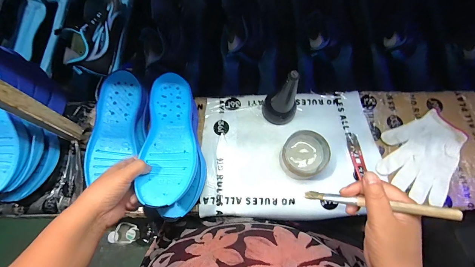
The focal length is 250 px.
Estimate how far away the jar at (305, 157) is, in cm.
46.6
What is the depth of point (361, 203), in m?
0.28
